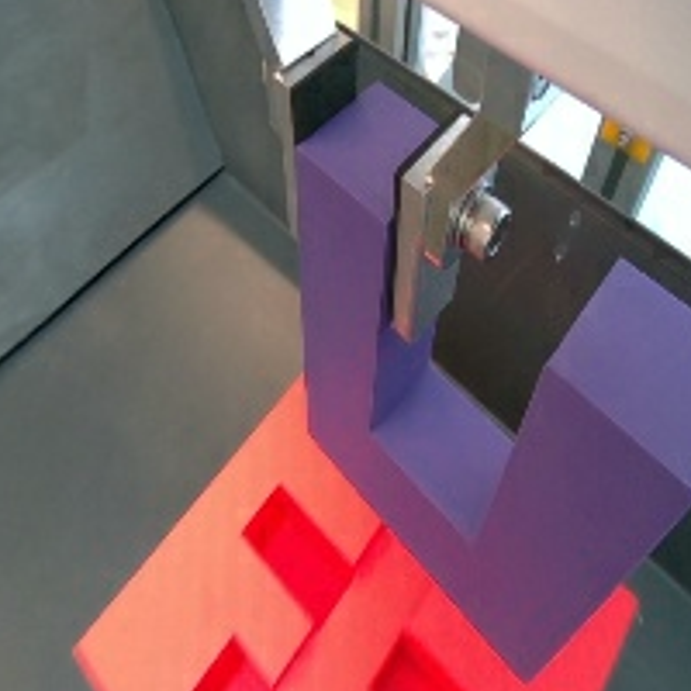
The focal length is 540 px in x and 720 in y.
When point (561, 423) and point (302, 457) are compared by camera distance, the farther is point (302, 457).
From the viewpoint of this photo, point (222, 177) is 54.4 centimetres away.
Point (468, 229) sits 11.7 centimetres from the camera.
